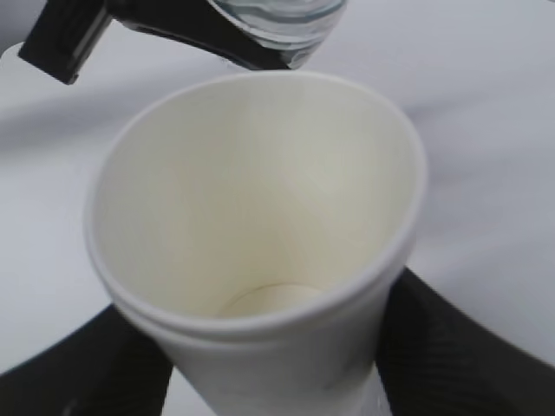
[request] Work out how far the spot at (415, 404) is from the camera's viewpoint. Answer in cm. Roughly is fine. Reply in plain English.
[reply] The estimated depth of the spot at (415, 404) from the camera is 9 cm.
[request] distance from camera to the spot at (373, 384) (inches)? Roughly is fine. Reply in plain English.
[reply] The camera sees the spot at (373, 384) at a depth of 7 in.
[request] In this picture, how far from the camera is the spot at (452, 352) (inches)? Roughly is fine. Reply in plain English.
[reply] In this image, the depth of the spot at (452, 352) is roughly 3 in.
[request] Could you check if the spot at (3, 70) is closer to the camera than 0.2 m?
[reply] no
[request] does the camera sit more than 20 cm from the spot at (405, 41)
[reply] yes
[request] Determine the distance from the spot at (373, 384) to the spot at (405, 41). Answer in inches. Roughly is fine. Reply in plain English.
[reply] The actual distance between the spot at (373, 384) and the spot at (405, 41) is close to 14 in.
